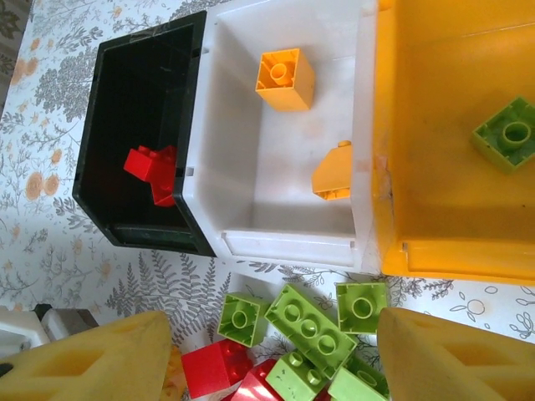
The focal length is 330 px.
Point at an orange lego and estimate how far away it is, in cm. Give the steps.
Location: (285, 83)
Opposite edges: (285, 50), (285, 110)
Size in pixels = 110 − 50 = 60 px
Real size ≈ 4.6 cm
Depth = focal length × real size ÷ size in pixels = 330 × 4.6 ÷ 60 = 25.3 cm
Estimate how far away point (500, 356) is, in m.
0.066
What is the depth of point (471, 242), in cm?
16.8
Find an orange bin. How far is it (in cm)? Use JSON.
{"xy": [456, 217], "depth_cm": 20.8}
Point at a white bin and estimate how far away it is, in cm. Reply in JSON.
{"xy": [255, 154], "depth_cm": 28.2}
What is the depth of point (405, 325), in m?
0.077
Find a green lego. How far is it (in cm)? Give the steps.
Location: (292, 313)
Opposite edges: (274, 301), (345, 361)
Size in pixels = √((345 − 274)² + (361 − 301)²) = 93 px
Real size ≈ 6.5 cm
Depth = focal length × real size ÷ size in pixels = 330 × 6.5 ÷ 93 = 23.1 cm
